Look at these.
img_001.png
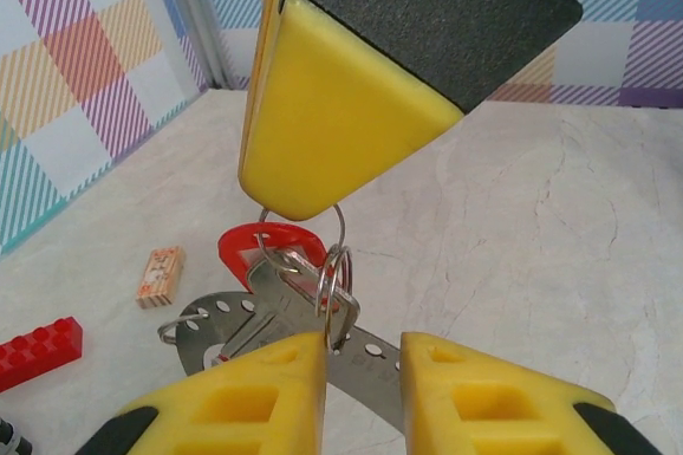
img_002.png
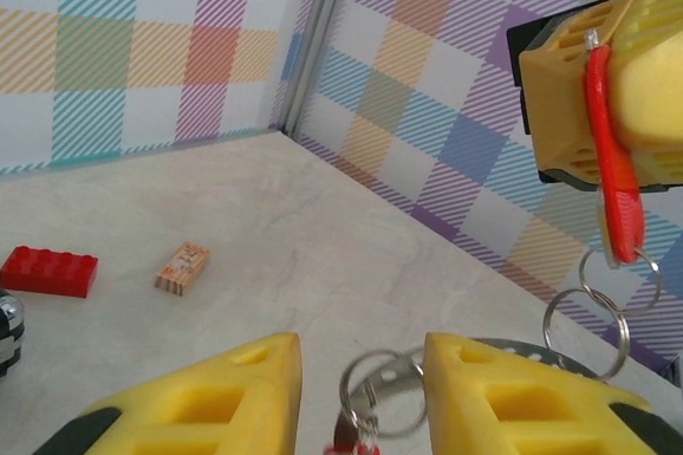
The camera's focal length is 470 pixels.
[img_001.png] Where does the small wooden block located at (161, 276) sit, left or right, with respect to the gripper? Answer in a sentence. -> The small wooden block located at (161, 276) lies to the gripper's left.
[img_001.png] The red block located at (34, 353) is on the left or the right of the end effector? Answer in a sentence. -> The red block located at (34, 353) lies to the gripper's left.
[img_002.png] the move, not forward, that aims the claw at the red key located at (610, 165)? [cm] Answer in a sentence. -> To face the red key located at (610, 165) head-on, the hand should translate 5.1 centimetres right and 3.4 centimetres up.
